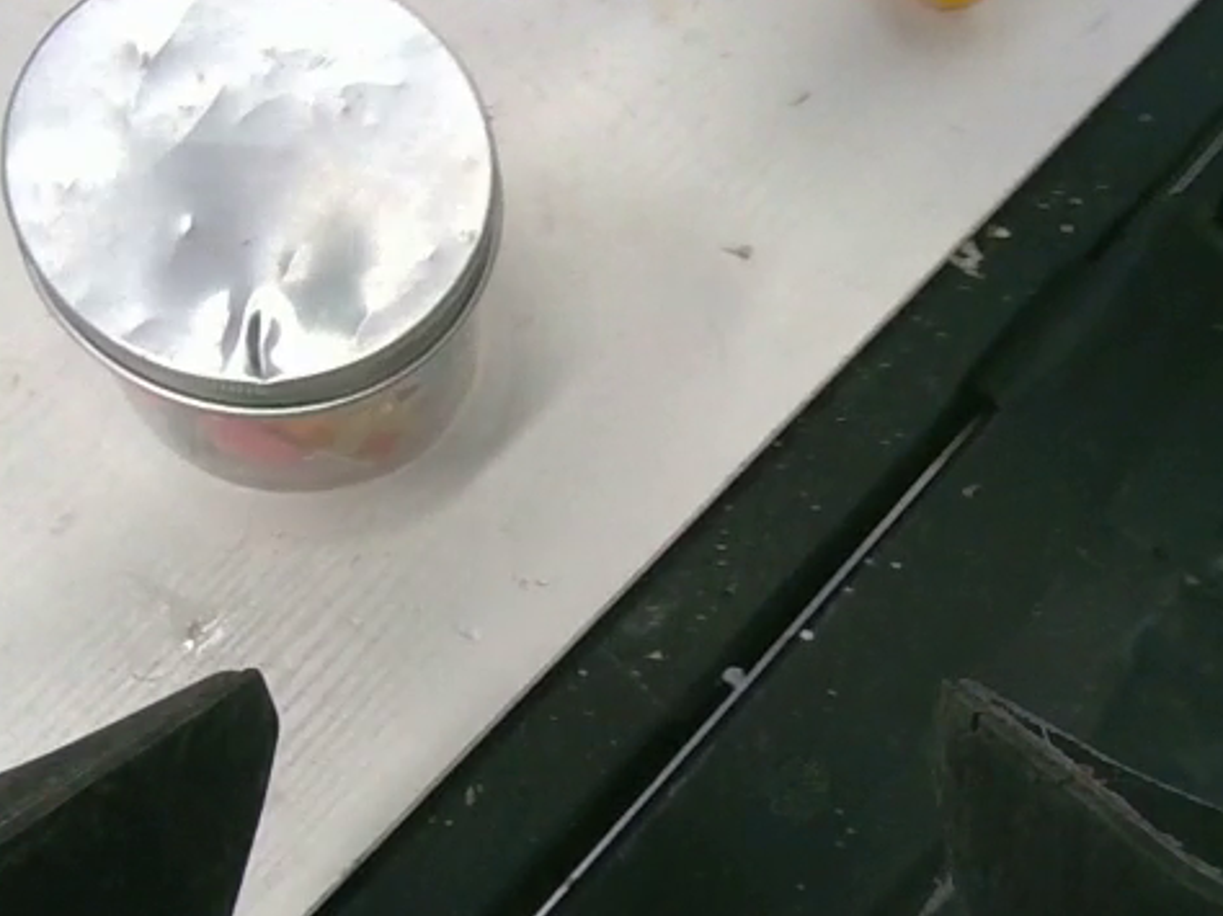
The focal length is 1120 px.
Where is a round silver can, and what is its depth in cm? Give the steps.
Pixel: (251, 161)
Edge pixels: (11, 221), (499, 221)
Apparent size = 499 − 11 = 488 px
Physical size ≈ 8.0 cm
Distance from the camera = focal length × physical size ÷ apparent size = 1120 × 8.0 ÷ 488 = 18.4 cm
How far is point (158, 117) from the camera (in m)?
0.189
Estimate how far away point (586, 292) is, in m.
0.272
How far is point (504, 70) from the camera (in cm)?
28.2
